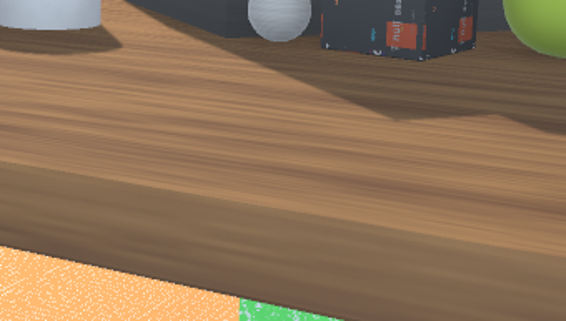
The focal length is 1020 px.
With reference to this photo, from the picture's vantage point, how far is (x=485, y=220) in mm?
295

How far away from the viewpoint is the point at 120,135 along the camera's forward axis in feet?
1.242

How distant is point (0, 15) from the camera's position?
0.666 m

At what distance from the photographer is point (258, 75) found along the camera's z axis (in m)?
0.515

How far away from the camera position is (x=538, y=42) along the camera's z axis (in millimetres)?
596

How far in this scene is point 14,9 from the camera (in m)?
0.655

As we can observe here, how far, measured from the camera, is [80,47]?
1.924ft

